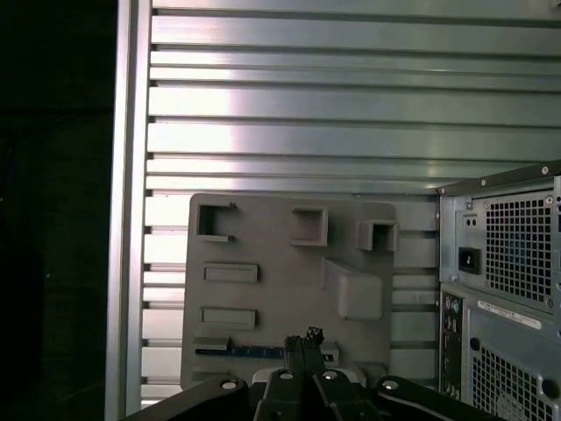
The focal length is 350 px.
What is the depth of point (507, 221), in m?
0.285
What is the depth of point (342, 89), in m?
0.378
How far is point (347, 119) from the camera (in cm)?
37.7
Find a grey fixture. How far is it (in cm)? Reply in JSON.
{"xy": [289, 289], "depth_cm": 36.3}
